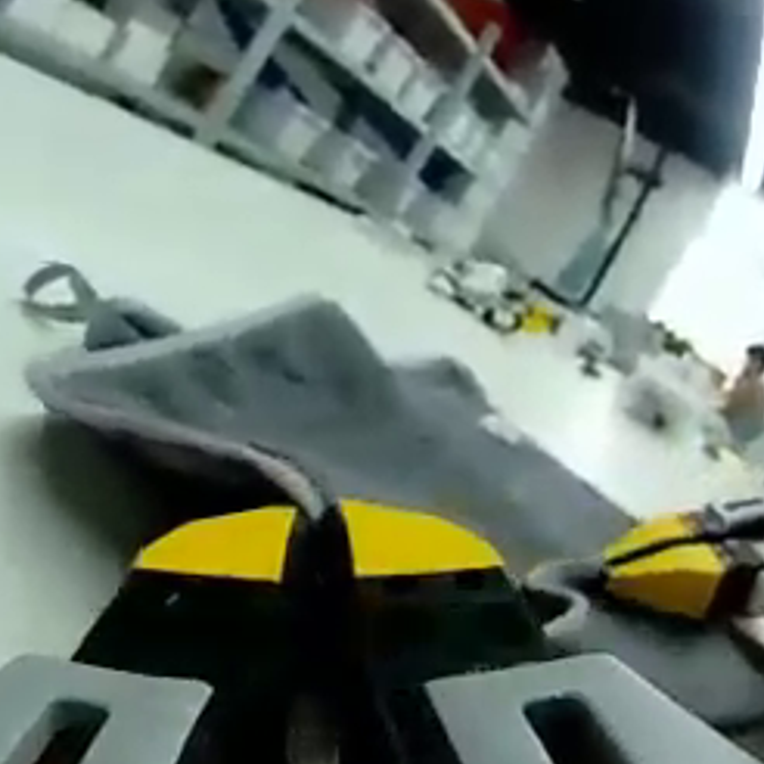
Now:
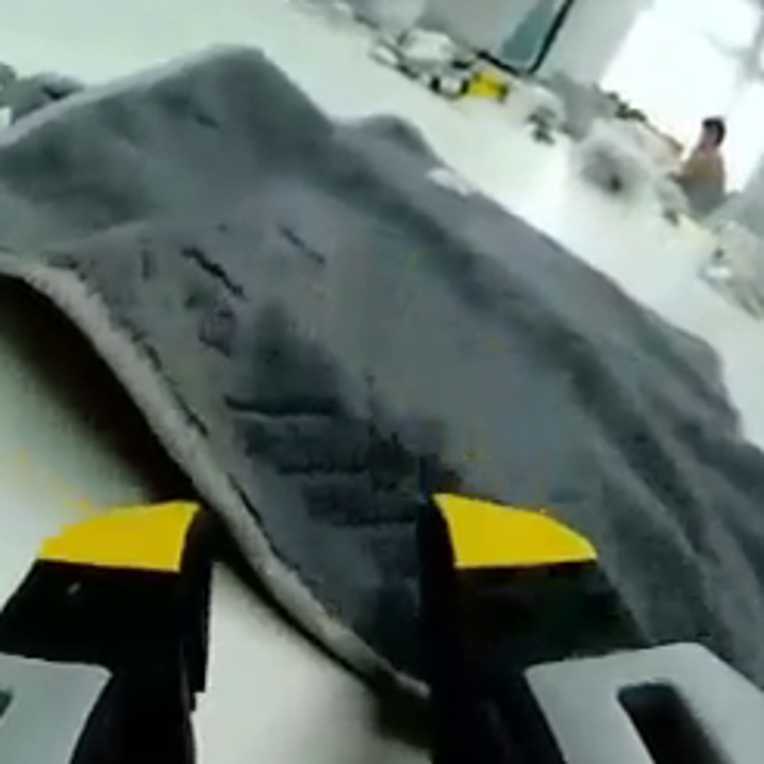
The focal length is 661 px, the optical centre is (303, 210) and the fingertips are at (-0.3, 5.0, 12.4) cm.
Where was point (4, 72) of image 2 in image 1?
[82, 287]
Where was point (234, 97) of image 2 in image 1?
[316, 353]
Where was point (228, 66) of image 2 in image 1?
[309, 321]
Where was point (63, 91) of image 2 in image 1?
[152, 327]
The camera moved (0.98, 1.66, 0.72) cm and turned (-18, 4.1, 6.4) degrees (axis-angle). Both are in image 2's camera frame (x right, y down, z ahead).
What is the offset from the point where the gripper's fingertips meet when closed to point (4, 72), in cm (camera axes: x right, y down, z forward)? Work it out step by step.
Same point in image 1: (82, 287)
Lens distortion: too large to triangulate
Depth ≈ 23.9 cm
Right of the camera ≈ -11.9 cm
Down from the camera ≈ -5.5 cm
From the fingertips = (right, down, depth) − fingertips = (-11.9, -5.5, 23.9) − (-0.3, 5.0, 12.4) = (-11.6, -10.5, 11.5) cm
Would the fingertips close on that exact spot? no
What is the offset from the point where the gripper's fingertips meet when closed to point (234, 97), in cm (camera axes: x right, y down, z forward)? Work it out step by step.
Same point in image 1: (316, 353)
Lens distortion: too large to triangulate
Depth ≈ 26.6 cm
Right of the camera = (x − centre x) × depth / focal length = (234 − 303) × 26.6 / 661 = -2.8 cm
Down from the camera = (y − centre y) × depth / focal length = (97 − 210) × 26.6 / 661 = -4.5 cm
From the fingertips = (right, down, depth) − fingertips = (-2.8, -4.5, 26.6) − (-0.3, 5.0, 12.4) = (-2.5, -9.5, 14.2) cm
Would the fingertips close on that exact spot? no
